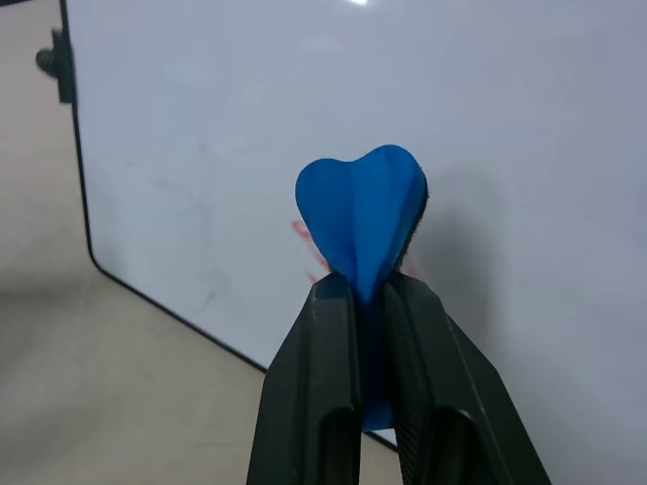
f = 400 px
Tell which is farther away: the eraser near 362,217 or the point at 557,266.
point at 557,266
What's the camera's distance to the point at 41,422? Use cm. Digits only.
20.0
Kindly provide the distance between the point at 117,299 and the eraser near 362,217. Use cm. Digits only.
20.2
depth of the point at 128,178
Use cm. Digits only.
20.3
